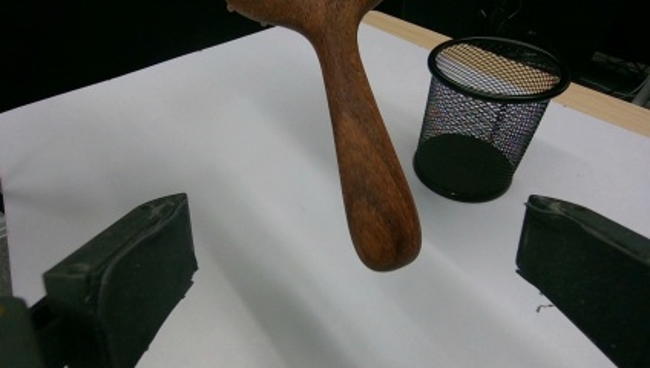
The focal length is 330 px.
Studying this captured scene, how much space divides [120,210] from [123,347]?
248 millimetres

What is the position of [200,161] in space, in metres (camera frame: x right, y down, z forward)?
(-0.116, -0.020, 0.311)

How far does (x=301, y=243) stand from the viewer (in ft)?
0.805

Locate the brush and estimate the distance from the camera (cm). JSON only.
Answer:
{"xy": [377, 193], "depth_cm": 13.2}

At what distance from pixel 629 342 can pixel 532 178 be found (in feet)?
0.833

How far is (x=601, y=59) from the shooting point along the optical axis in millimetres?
1582

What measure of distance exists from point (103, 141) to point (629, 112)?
0.568m

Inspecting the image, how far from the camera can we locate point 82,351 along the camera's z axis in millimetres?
57

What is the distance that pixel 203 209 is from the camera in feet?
0.888

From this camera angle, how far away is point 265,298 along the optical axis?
0.216 metres

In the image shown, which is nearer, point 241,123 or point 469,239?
point 469,239

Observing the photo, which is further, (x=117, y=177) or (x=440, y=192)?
(x=117, y=177)

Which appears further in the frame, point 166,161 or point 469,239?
point 166,161

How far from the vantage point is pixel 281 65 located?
43.9 cm

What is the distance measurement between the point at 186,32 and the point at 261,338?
2.092ft

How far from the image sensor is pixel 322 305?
0.212 metres

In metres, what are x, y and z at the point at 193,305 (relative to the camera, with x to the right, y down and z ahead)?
(-0.084, 0.079, 0.214)

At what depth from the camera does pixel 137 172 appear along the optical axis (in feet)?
0.998
